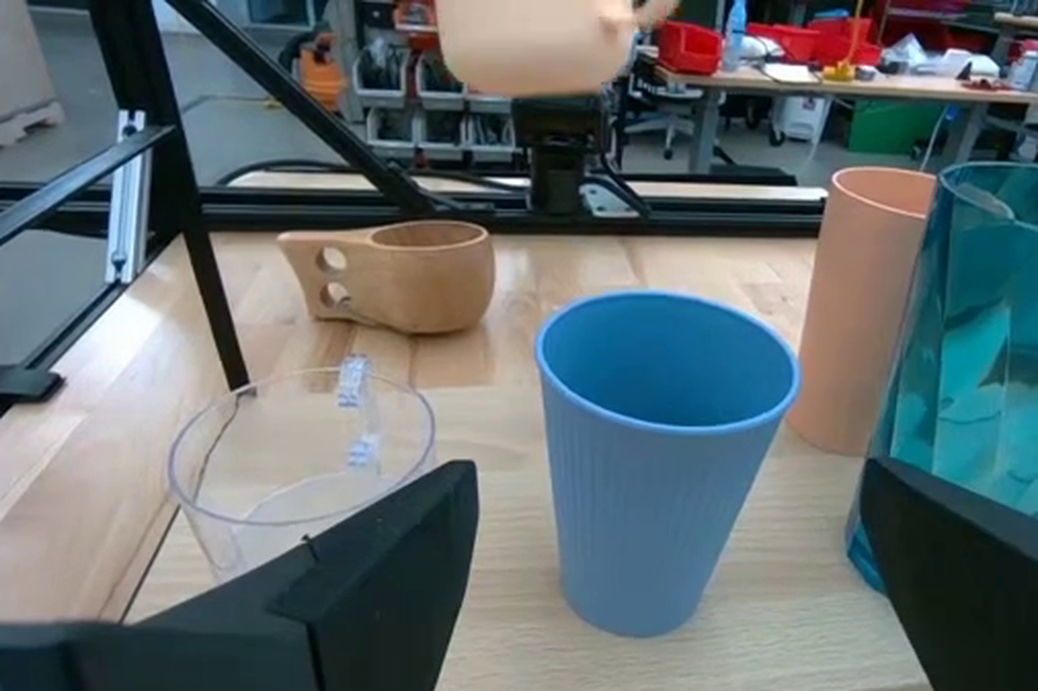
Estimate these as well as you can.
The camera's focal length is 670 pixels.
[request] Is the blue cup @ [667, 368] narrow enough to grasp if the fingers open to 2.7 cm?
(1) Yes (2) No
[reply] 2
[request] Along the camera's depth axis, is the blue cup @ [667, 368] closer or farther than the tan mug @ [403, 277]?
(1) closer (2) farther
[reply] 1
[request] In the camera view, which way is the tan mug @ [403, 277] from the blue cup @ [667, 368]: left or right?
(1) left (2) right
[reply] 1
